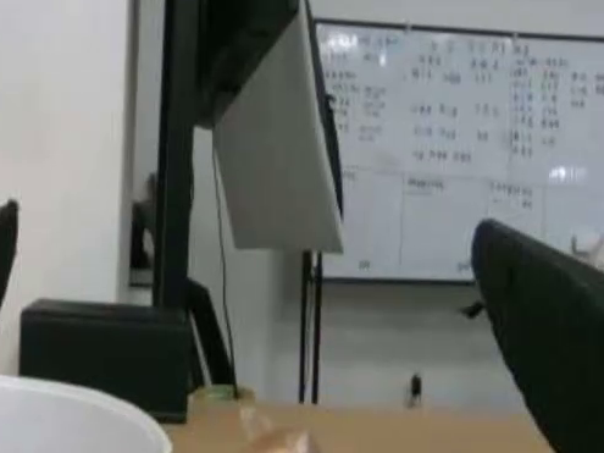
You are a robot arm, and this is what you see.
Estimate the camera's range to the spot at pixel (439, 180).
(A) 3.1 meters
(B) 5.4 meters
A
Find the distance between the spot at pixel (481, 261) and the spot at pixel (426, 337).
(A) 32.4 meters
(B) 3.2 meters
(C) 6.9 meters
(D) 14.9 meters
B
Depth of the spot at pixel (426, 337) from the viewer?
(A) 3.2 meters
(B) 5.2 meters
A
Which has the lower depth value, the spot at pixel (481, 261) or the spot at pixel (369, 208)?
(A) the spot at pixel (369, 208)
(B) the spot at pixel (481, 261)
B
Looking at this photo, is the spot at pixel (527, 132) or the spot at pixel (134, 359) farther from where the picture was taken?
(A) the spot at pixel (134, 359)
(B) the spot at pixel (527, 132)
B
